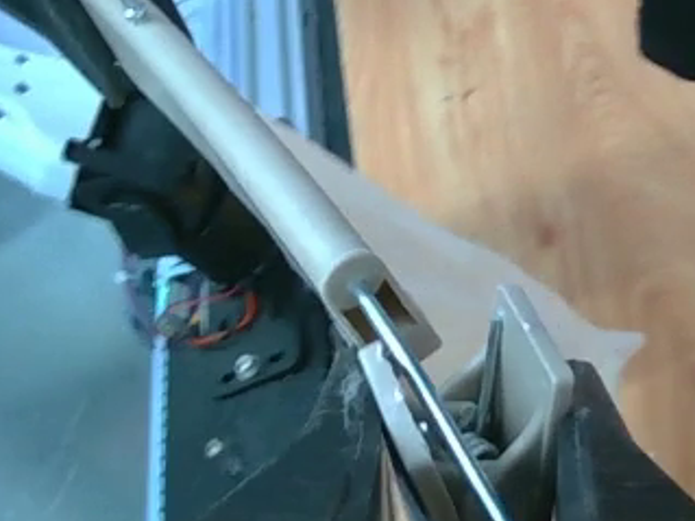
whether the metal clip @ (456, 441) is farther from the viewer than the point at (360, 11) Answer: No.
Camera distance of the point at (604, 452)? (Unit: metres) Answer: Approximately 0.097 m.
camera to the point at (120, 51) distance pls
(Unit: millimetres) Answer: Approximately 226 mm.
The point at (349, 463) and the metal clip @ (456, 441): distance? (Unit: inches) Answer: Approximately 0.6 in.
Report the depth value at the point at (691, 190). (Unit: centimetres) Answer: Approximately 47.6 cm.
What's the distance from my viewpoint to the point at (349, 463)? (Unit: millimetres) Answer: Approximately 99 mm.
